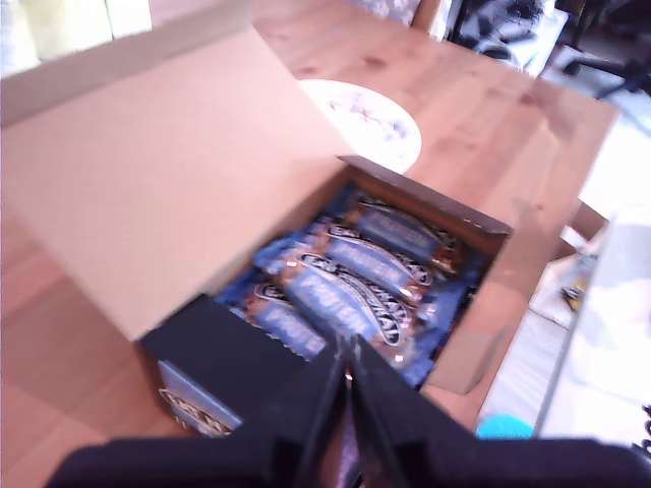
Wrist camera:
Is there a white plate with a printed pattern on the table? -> Yes, a white plate with a printed pattern is on the table.
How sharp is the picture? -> The picture is somewhat blurry, so fine details and small lettering are hard to make out.
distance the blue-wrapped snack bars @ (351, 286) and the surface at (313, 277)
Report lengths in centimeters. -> 2.6 cm.
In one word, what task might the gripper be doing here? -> Picking
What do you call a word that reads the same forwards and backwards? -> A word that reads the same in both directions is called a palindrome.
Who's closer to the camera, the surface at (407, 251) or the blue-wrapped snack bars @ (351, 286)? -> The blue-wrapped snack bars @ (351, 286).
